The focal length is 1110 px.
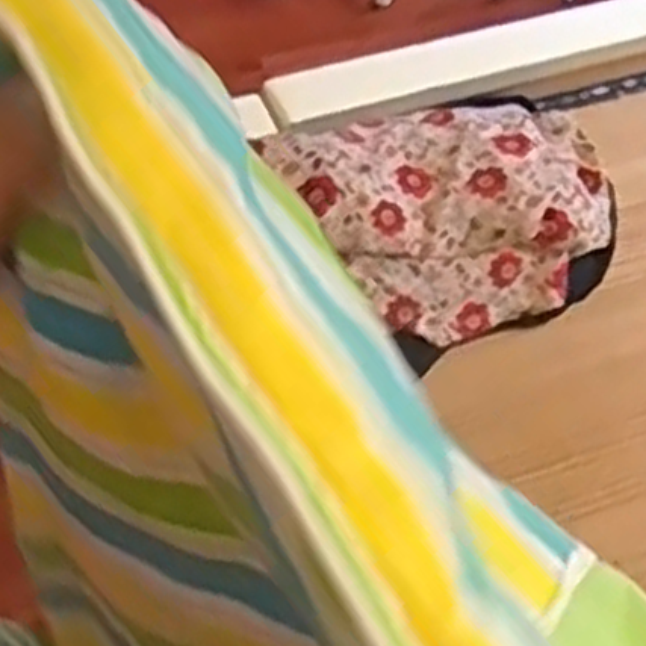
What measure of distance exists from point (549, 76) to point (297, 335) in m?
0.809

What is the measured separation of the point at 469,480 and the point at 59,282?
137mm

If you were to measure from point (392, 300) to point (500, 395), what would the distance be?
0.345ft

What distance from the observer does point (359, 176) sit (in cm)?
84.4

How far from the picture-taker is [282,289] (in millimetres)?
257

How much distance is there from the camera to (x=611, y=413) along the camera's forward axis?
0.868 meters

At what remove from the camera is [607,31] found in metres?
1.013

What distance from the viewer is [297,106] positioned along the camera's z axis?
3.003 ft

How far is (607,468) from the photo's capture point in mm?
840

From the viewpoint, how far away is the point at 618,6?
3.373 ft

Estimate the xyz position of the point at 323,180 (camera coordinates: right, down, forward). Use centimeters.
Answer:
(0.0, -10.7, 82.9)

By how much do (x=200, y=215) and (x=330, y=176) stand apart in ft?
1.880

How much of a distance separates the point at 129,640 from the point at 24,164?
0.207 m

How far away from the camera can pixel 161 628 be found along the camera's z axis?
423mm

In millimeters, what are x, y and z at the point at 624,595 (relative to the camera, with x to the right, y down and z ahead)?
(75, 67, 299)

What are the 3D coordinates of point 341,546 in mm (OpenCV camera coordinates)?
(3, 43, 228)

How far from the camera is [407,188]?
0.868 metres
